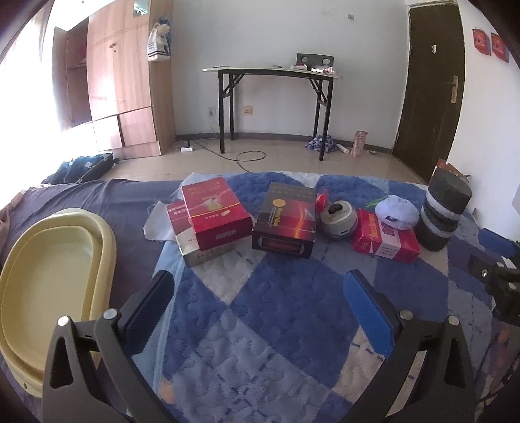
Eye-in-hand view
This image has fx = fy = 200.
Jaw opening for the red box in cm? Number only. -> 5.3
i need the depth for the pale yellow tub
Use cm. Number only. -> 19.6
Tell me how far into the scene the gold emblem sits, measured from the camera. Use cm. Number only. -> 20.3
